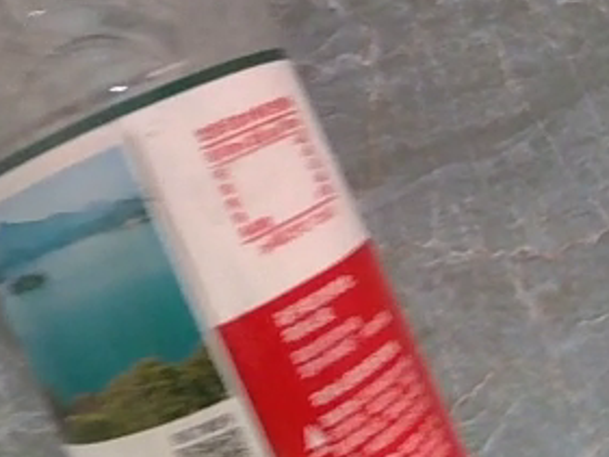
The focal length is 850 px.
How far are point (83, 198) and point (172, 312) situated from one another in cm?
2.2

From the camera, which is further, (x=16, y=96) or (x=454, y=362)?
(x=454, y=362)

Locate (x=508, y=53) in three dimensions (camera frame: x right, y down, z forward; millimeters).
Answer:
(52, -46, 227)

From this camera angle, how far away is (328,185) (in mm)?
145

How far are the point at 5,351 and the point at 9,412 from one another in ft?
0.041

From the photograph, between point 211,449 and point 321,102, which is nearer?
point 211,449

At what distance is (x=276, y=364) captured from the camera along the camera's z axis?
13.3 cm

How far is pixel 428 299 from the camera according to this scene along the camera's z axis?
21.2cm

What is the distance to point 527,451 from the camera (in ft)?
0.718

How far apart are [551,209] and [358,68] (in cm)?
6.3

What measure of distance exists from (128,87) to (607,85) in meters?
0.155

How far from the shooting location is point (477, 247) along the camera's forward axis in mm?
219

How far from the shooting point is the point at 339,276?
14.1 cm

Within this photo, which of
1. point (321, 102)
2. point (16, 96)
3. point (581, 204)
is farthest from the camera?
point (581, 204)

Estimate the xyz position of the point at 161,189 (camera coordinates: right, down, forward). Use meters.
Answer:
(-0.022, -0.006, 0.128)

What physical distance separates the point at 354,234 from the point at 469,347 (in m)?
0.079

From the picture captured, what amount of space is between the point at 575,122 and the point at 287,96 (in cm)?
11.6

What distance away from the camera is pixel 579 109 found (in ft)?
0.768

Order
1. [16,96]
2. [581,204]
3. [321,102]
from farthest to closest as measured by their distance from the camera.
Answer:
[581,204] > [321,102] > [16,96]

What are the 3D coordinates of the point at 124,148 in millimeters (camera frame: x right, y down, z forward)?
(-27, -12, 127)

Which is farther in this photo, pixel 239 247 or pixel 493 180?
pixel 493 180

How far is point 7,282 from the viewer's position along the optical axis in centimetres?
13.8

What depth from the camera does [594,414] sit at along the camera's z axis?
0.746 feet
